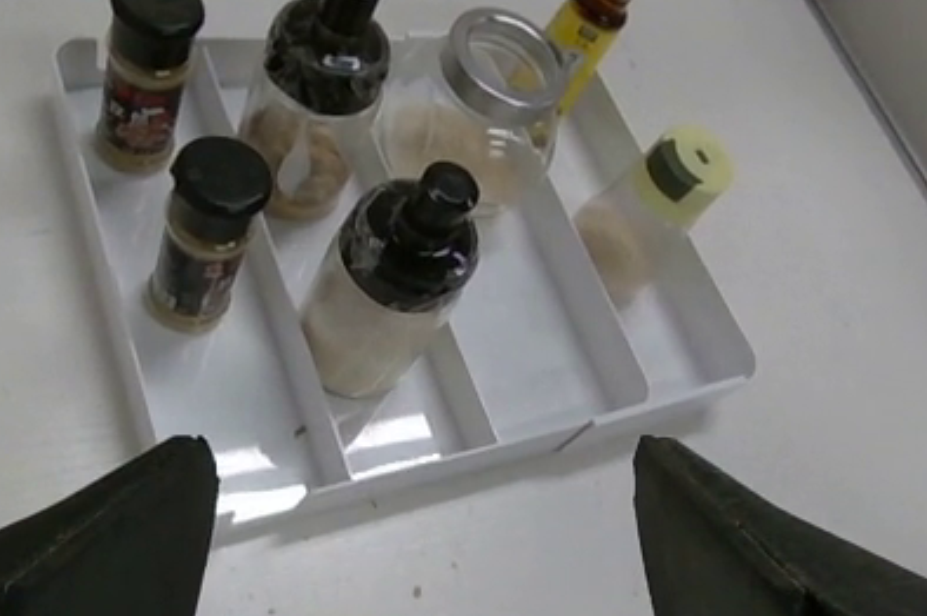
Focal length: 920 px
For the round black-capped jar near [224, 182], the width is 0.03 metres.
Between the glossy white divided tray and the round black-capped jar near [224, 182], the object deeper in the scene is the glossy white divided tray.
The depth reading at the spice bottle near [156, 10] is 0.40 metres.
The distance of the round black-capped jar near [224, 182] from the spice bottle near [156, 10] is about 0.09 metres.
